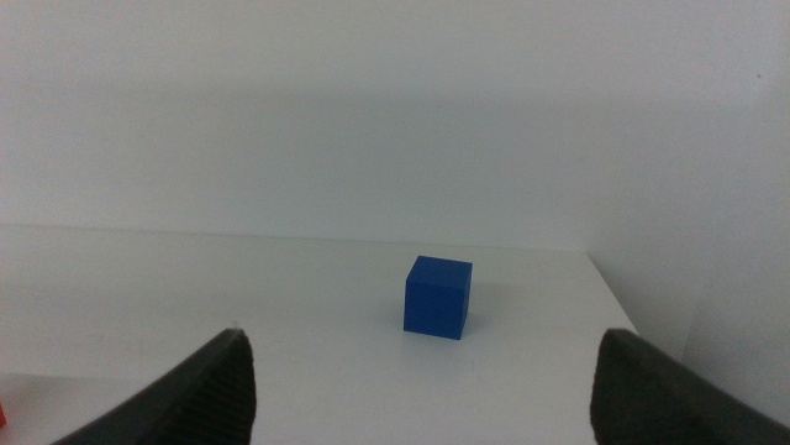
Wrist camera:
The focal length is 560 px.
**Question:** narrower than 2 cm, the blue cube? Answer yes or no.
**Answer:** no

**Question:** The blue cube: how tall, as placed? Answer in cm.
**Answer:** ~5.3 cm

